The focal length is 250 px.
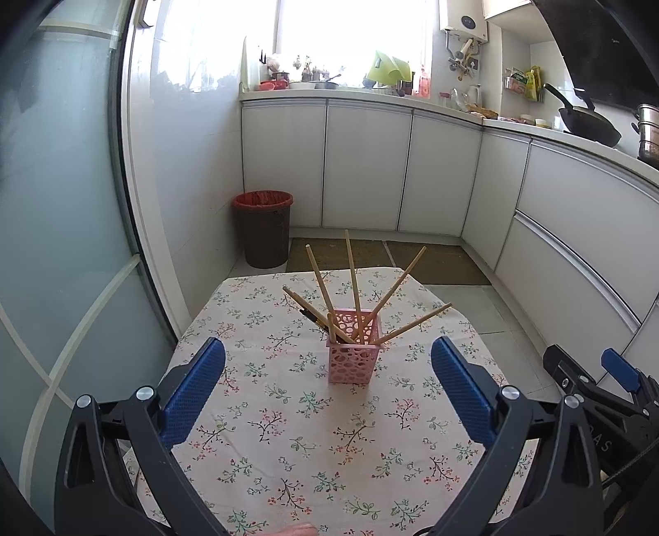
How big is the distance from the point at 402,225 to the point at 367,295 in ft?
2.821

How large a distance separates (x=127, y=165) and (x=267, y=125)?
0.919 metres

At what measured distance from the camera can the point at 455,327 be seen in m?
0.489

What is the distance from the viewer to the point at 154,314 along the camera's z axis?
0.382 metres

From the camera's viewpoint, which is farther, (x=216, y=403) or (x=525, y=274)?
(x=525, y=274)

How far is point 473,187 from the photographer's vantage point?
3.813 ft

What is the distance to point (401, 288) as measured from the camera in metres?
0.592

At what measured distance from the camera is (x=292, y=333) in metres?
0.466

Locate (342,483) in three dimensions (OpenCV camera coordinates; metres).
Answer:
(0.016, 0.272, 0.238)

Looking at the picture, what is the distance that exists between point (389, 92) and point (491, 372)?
1577mm

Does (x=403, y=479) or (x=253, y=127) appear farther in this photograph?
(x=253, y=127)

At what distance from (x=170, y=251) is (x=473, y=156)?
54.65 inches

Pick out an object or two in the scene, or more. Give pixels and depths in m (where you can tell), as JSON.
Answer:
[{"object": "pink perforated holder", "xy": [353, 358], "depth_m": 0.336}, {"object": "floral tablecloth", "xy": [288, 433], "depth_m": 0.300}, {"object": "glass door", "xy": [53, 231]}, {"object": "red liner", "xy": [263, 199]}]

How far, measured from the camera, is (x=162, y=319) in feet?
1.300

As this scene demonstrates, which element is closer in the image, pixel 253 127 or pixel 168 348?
pixel 168 348

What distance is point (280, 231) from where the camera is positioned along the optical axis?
1044 mm

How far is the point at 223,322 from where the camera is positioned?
1.565 feet

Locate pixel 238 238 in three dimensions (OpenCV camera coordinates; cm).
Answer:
(-44.3, -15.4, 117.1)
